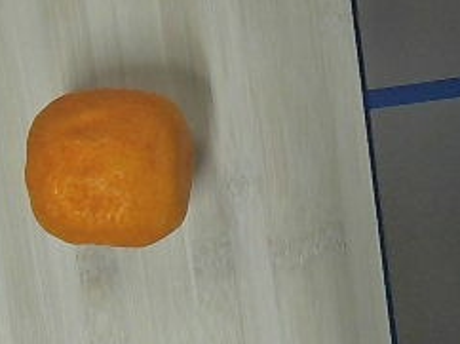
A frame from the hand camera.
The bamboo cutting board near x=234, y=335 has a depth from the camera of 18 in.
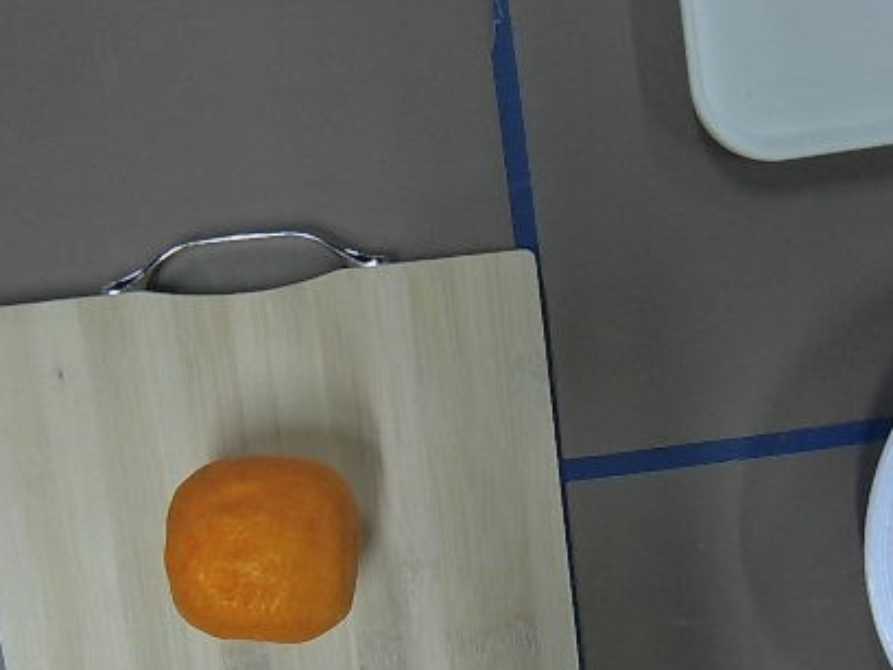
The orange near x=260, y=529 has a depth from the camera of 14 in.
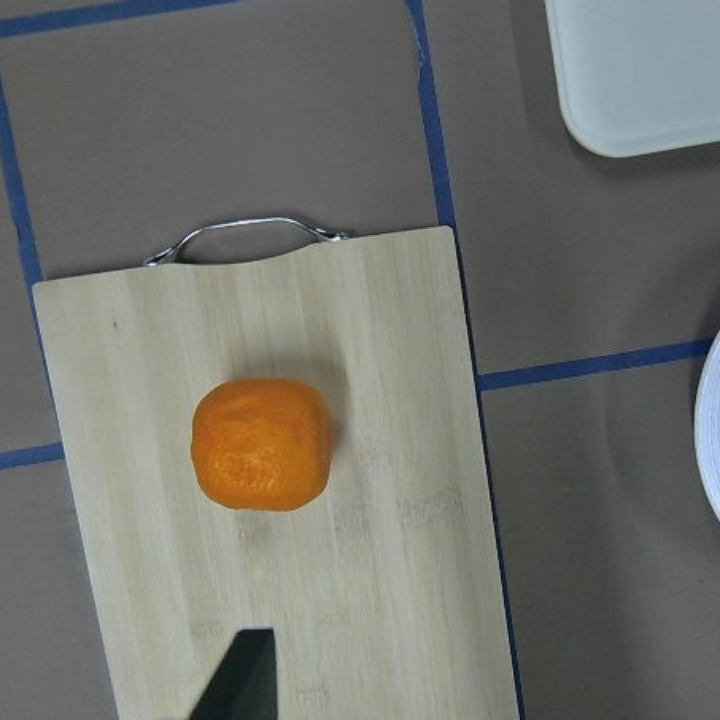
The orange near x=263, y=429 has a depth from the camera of 14 in.
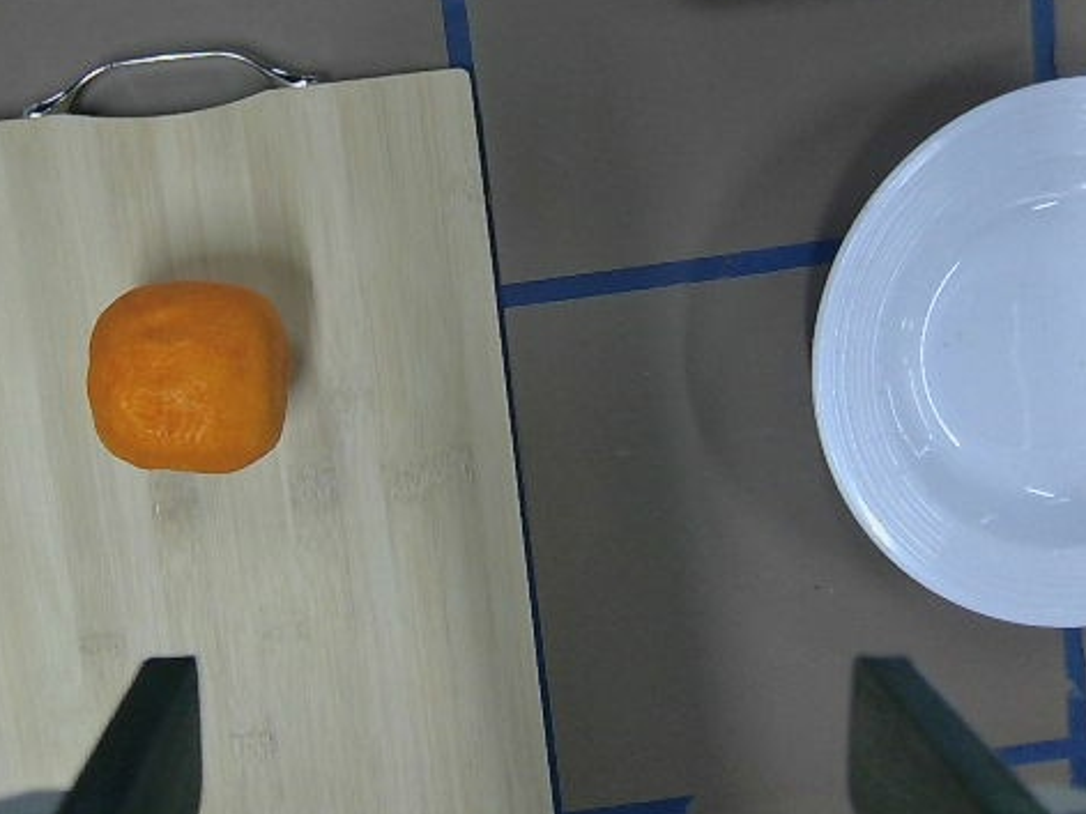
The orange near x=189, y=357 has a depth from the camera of 14 in.
